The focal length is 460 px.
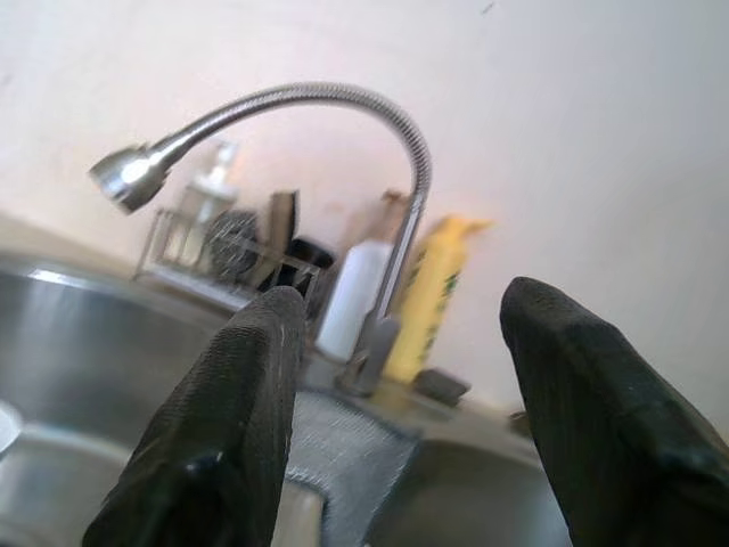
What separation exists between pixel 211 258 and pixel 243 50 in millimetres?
267

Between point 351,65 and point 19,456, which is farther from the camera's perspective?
point 351,65

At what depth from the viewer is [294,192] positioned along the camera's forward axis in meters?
0.515

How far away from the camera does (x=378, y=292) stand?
440mm

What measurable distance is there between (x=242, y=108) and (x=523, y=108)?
1.113ft

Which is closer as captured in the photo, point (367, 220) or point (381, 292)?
point (381, 292)

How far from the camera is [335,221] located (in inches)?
22.10

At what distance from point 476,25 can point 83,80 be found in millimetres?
509

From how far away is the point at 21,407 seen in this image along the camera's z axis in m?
0.438

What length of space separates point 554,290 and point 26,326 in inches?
19.88

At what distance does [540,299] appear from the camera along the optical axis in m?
0.092

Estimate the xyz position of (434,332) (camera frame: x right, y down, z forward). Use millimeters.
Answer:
(79, 73, 512)

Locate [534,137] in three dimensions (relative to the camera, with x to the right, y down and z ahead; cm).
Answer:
(20.0, -15.1, 53.7)

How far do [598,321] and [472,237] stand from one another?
0.470 meters

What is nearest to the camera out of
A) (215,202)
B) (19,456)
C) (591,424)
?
(591,424)

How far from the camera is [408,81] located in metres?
0.553

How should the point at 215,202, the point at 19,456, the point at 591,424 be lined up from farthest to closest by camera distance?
the point at 215,202
the point at 19,456
the point at 591,424

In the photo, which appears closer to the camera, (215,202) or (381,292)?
(381,292)

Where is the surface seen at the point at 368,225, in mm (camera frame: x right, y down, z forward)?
(6, -50, 557)

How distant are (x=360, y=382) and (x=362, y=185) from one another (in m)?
0.250

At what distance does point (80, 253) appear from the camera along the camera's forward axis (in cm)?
54.5

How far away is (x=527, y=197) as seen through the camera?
534 mm

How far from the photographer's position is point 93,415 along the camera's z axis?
0.461 metres
